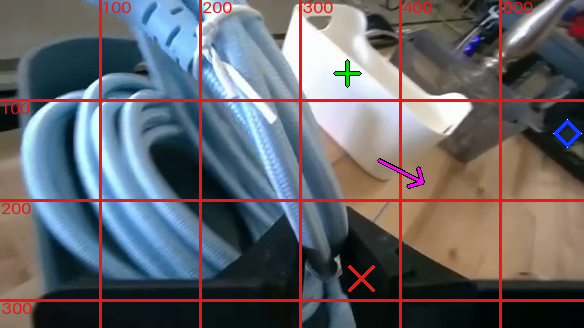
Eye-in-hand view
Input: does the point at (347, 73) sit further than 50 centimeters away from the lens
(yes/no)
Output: no
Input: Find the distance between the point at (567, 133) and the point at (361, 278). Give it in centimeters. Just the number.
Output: 72.9
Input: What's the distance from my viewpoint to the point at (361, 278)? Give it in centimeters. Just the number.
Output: 7.6
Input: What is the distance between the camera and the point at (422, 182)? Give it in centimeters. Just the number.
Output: 34.7
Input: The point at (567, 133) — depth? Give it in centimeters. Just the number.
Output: 57.8
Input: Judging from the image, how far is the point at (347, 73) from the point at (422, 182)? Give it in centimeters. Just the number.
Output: 16.4
